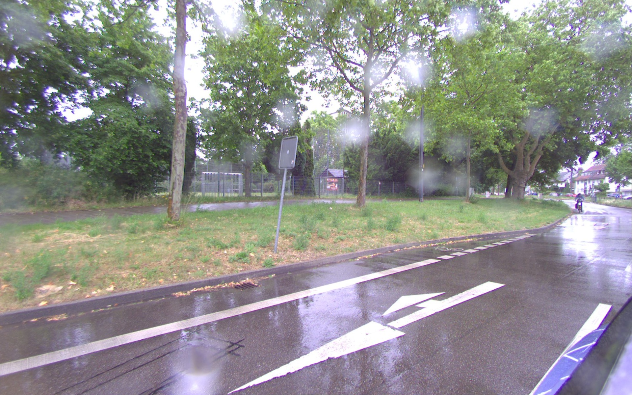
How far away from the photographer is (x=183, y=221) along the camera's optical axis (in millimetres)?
8360

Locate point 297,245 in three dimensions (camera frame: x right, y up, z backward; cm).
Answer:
(-34, -115, -757)

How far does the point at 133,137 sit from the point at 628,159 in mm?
53980

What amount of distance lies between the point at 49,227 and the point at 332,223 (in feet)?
23.5

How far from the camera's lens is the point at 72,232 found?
271 inches

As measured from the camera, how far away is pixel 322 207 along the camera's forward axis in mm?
13908

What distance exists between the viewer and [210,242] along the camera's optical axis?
7130 mm

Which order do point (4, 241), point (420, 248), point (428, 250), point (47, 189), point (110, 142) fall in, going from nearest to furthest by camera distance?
1. point (4, 241)
2. point (428, 250)
3. point (420, 248)
4. point (47, 189)
5. point (110, 142)

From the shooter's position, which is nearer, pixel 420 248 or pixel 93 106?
pixel 420 248

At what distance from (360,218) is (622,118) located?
75.0ft

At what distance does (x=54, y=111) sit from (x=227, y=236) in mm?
14419

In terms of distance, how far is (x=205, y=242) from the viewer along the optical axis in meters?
7.14

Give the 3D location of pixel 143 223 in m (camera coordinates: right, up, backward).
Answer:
(-4.20, -0.71, -8.15)

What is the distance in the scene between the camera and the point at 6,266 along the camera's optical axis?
16.2ft

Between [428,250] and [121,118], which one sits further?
[121,118]

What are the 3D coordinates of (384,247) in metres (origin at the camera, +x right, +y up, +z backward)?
(1.93, -1.37, -8.65)

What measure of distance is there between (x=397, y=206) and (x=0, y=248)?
14.5m

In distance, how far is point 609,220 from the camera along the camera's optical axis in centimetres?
1750

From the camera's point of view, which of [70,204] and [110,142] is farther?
[110,142]

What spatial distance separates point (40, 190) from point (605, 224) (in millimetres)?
24082

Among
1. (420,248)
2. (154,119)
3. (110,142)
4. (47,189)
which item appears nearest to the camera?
(420,248)

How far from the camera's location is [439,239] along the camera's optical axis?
10211 mm

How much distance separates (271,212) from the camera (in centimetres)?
1149
